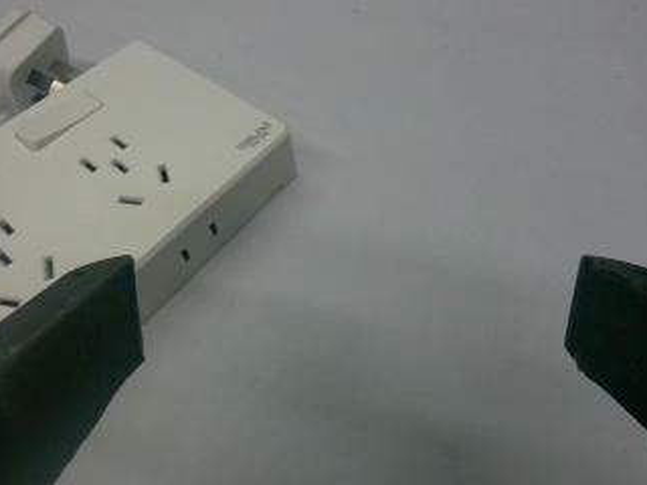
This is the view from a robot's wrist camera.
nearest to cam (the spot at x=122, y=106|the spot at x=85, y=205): The spot at x=85, y=205
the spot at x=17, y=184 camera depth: 14 centimeters
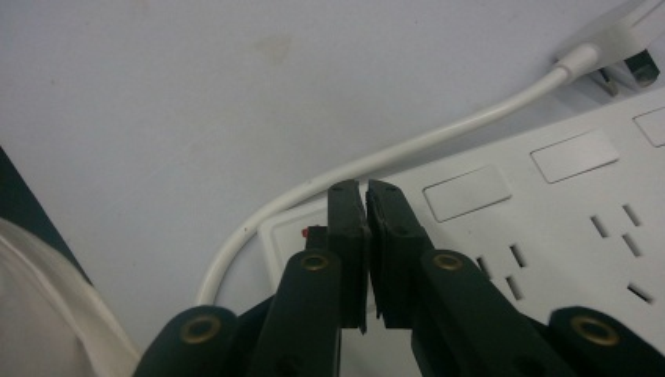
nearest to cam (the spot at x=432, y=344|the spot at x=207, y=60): The spot at x=432, y=344
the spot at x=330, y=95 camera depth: 18 centimeters
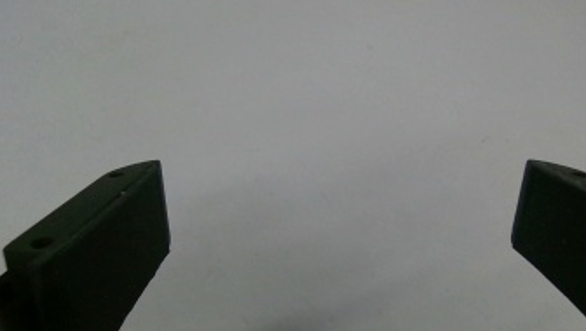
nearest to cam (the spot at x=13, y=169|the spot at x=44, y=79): The spot at x=13, y=169
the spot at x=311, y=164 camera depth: 17 centimeters
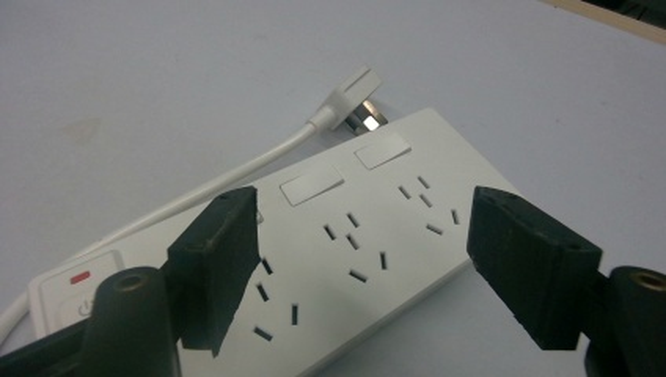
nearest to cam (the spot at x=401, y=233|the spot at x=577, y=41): The spot at x=401, y=233
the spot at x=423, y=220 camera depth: 16 centimeters
